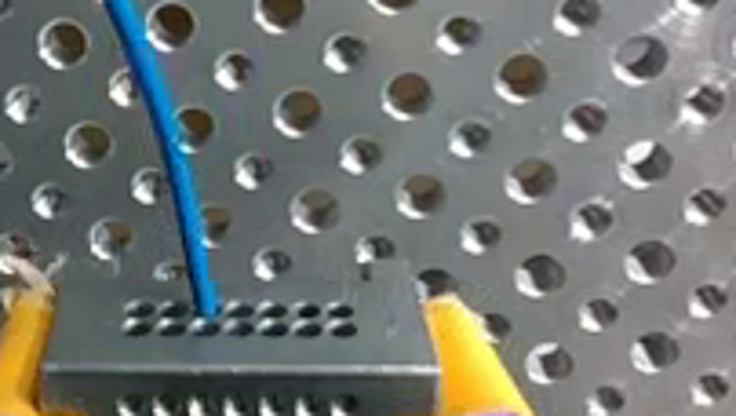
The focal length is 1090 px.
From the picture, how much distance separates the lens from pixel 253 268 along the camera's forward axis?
21.3cm

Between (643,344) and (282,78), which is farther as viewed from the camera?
(643,344)

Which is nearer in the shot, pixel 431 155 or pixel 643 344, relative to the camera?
pixel 431 155

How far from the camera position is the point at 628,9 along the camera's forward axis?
19.5 centimetres

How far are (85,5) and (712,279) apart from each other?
12.7 cm

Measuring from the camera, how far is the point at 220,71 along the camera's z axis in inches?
7.73

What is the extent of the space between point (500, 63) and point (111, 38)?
0.229 ft

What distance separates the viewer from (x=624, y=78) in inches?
7.90

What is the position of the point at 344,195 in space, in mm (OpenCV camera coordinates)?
(-4, -2, 207)

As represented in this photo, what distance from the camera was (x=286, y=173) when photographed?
20.5 cm

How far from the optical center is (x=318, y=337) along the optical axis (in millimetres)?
129

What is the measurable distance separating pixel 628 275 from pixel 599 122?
0.103ft

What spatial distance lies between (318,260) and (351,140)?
1.01 inches

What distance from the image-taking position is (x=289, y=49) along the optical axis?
195 millimetres

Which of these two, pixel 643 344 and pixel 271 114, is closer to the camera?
pixel 271 114

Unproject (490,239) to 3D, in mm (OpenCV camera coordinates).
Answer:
(23, 6, 215)

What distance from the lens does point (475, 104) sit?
201 mm

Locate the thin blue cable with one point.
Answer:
(122, 27)
